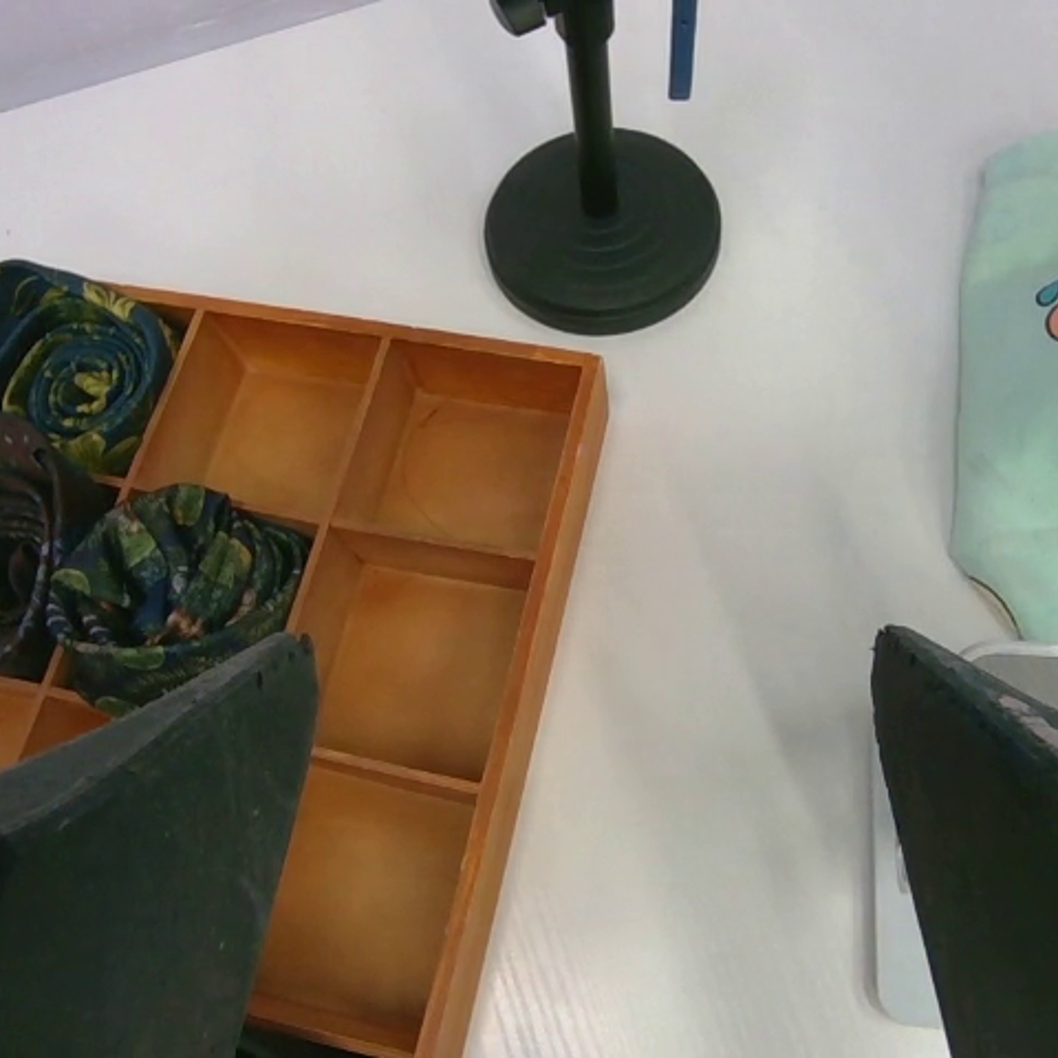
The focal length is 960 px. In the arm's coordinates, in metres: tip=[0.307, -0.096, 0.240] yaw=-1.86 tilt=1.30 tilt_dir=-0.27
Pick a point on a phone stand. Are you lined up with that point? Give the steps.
Phone stand: at (605, 203)
Where the gripper would land if lowered straight down: (652, 829)
Offset right in the image ≈ -0.012 m
Offset up in the image ≈ 0.268 m
Image right, in the arm's axes = (cos(yaw), sin(yaw)) = (cos(-1.86), sin(-1.86)) = (-0.285, -0.958)
Image up, in the arm's axes = (-sin(yaw), cos(yaw)) = (0.958, -0.285)
Move = offset right × image right + offset up × image up = -0.012 × (-0.285, -0.958) + 0.268 × (0.958, -0.285) = (0.260, -0.065) m
New position = tip + move = (0.307, -0.096) + (0.260, -0.065) = (0.567, -0.161) m
Length of the move = √(0.260² + (-0.065)²) = 0.268 m
Lined up (within 0.02 m)? 0.268 ≥ 0.02, so no
